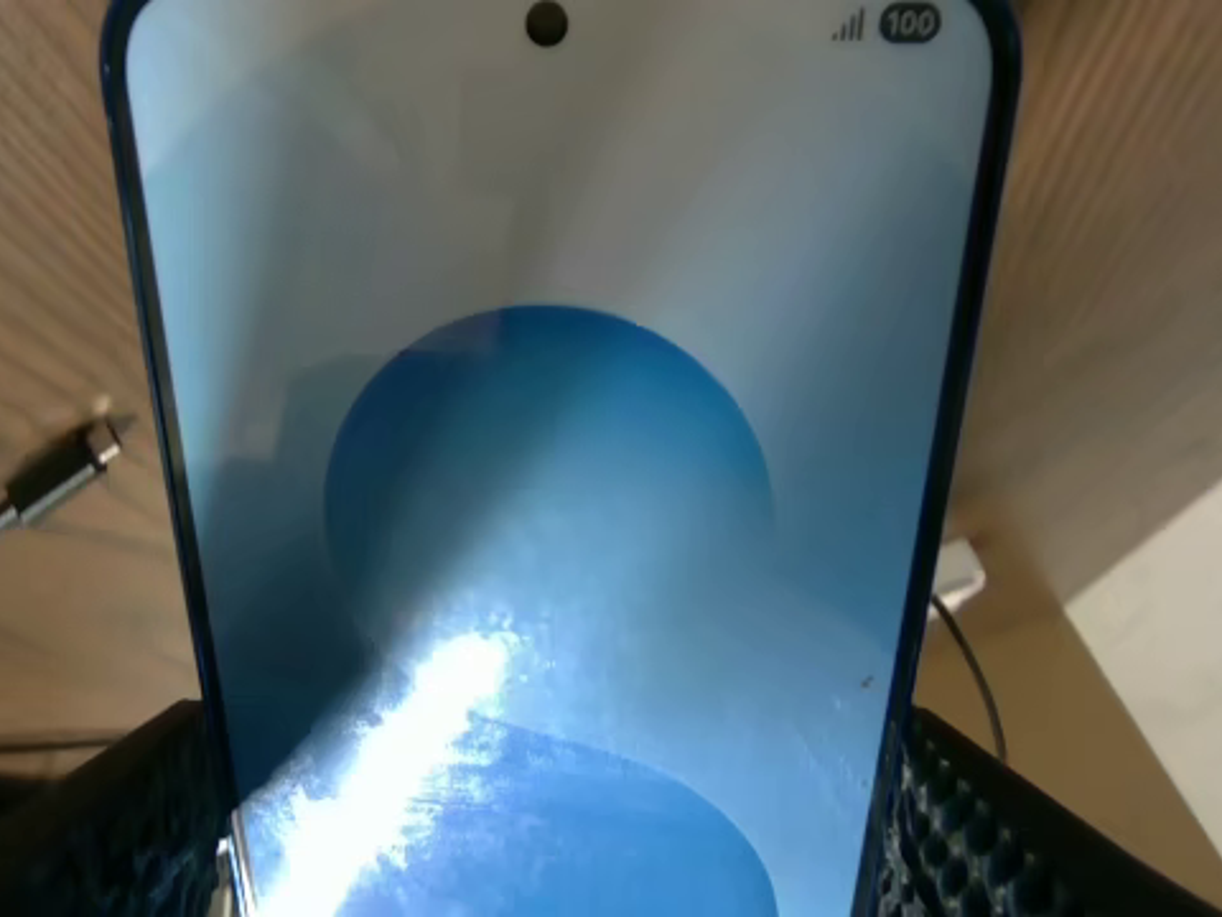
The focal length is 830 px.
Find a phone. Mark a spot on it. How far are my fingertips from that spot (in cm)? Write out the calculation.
Where the fingertips would meet: pixel (553, 752), depth ~ 9.5 cm
Phone: pixel (558, 245), depth ~ 7.1 cm
Ahead = object depth - fingertip depth = 7.1 - 9.5 = -2.4 cm
Right of the fingertips ~ 0.1 cm
Down from the fingertips ~ -5.2 cm
Total distance = sqrt(ahead**2 + right**2 + down**2) = sqrt((-2.4)**2 + 0.1**2 + (-5.2)**2) = 5.7 cm
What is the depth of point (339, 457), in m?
0.078
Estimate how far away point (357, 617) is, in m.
0.084
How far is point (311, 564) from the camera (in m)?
0.082
